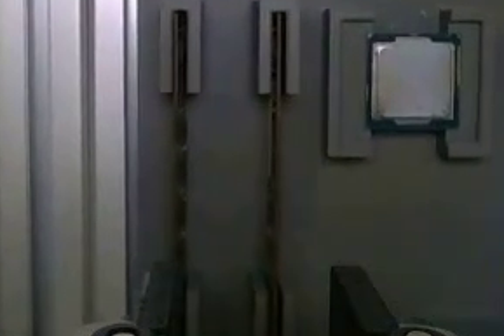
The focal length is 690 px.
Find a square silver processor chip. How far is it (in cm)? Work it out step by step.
Position in the image: (412, 72)
Opposite edges: (413, 37), (413, 127)
Span in pixels = 127 - 37 = 90 px
Physical span ~ 3.5 cm
Depth = focal length * physical span / span in pixels = 690 * 3.5 / 90 = 26.8 cm
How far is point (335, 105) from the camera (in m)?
0.26
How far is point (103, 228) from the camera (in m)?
0.28
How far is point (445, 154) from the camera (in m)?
0.27
